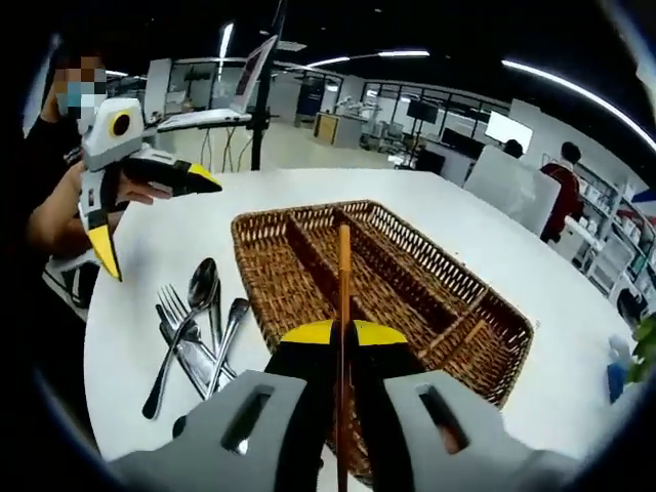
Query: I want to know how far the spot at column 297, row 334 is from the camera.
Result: ~9.3 centimeters
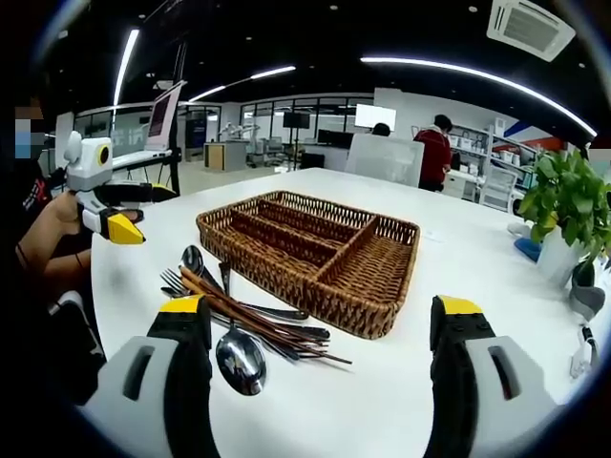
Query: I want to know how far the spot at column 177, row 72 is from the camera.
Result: ~51.7 centimeters
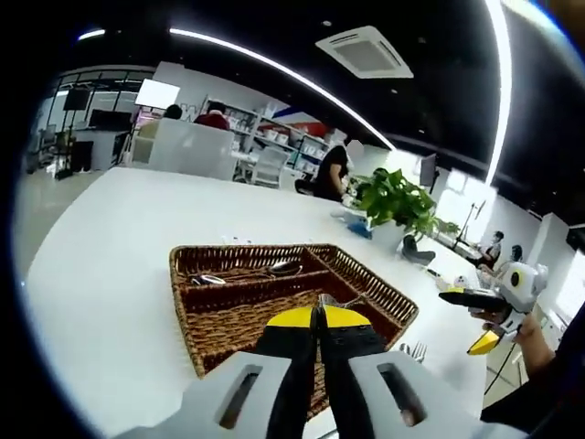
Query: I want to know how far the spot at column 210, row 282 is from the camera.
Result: ~21.7 centimeters
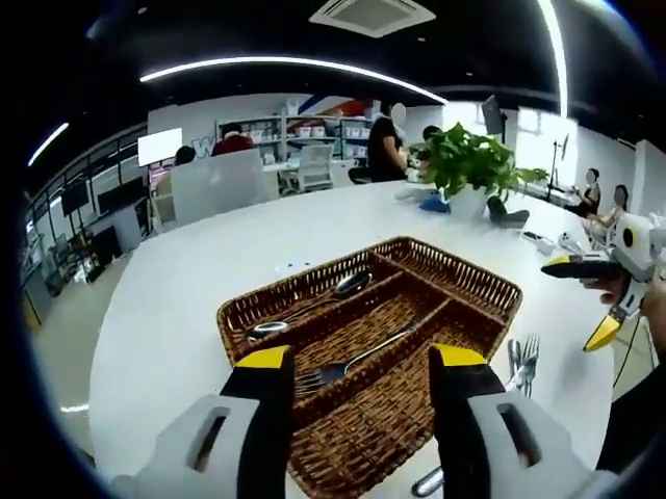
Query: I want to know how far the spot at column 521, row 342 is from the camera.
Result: ~22.7 centimeters
